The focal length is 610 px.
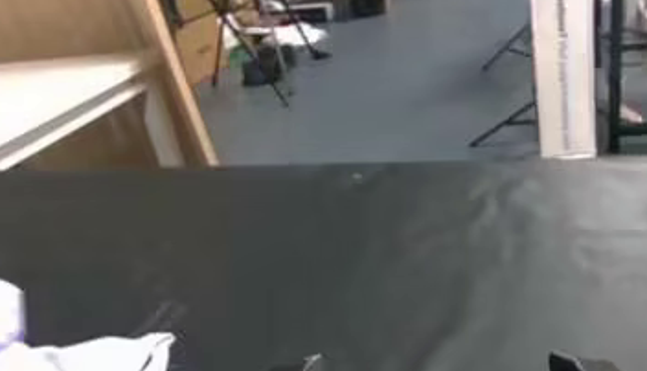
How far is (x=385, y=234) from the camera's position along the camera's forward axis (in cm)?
48.4

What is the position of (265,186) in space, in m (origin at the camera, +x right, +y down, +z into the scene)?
(-0.054, 0.002, 0.609)

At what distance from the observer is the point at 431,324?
37.6 cm

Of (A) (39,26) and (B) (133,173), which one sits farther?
(A) (39,26)

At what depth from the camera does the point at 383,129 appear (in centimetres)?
284.0

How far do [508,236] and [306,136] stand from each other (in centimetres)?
252.1

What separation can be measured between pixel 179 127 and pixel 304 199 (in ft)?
2.897

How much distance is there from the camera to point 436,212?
495 millimetres

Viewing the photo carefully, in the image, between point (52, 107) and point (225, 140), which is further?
point (225, 140)

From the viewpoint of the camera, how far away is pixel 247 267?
485 millimetres

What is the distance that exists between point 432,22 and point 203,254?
13.883ft

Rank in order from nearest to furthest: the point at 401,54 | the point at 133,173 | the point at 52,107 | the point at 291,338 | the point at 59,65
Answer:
the point at 291,338, the point at 133,173, the point at 52,107, the point at 59,65, the point at 401,54

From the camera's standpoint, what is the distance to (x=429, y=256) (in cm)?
44.3

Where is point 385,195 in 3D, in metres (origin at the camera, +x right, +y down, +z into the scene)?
(0.057, 0.009, 0.541)

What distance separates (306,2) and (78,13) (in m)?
3.812

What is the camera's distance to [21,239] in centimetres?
62.0

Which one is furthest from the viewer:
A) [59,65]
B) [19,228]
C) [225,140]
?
[225,140]

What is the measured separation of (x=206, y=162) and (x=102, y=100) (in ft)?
0.773

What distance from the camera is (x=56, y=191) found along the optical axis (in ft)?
2.333

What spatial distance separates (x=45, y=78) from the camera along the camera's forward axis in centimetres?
132.1

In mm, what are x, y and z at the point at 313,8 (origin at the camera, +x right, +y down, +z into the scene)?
(-58, -1428, 5048)

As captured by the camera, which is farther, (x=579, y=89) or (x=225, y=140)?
(x=225, y=140)

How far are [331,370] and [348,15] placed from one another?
5.086m
